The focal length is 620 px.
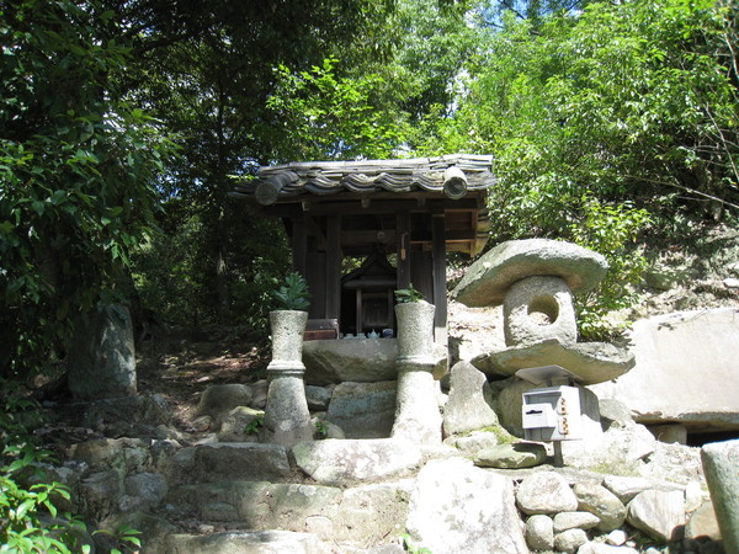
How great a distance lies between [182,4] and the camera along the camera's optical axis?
8367 millimetres

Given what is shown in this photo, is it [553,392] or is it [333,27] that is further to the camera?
[333,27]

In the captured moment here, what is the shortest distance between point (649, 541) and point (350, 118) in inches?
304

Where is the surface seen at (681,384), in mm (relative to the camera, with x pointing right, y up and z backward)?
(3671, -1267, -7254)

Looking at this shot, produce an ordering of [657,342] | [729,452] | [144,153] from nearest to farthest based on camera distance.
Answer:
[729,452]
[144,153]
[657,342]

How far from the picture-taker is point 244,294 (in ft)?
30.1

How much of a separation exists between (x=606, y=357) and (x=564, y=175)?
5.06 meters

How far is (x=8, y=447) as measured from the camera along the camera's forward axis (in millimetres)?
3877

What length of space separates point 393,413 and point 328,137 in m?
5.52

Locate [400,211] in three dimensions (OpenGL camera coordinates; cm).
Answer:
(35, 73, -681)

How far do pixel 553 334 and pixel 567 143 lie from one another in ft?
17.6

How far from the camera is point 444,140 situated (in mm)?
12086

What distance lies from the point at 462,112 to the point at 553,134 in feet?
8.30

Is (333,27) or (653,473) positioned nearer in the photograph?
(653,473)

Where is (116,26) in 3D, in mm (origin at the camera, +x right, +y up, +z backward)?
(-2909, 2880, -7090)

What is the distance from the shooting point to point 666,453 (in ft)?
17.9

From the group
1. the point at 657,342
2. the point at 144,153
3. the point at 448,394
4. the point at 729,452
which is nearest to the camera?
the point at 729,452

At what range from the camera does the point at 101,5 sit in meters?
4.65

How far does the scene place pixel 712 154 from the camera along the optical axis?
34.0ft

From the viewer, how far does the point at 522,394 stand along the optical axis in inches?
212

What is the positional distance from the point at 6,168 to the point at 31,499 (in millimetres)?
1875

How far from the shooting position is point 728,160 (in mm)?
9906

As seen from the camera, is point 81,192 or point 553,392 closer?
point 81,192
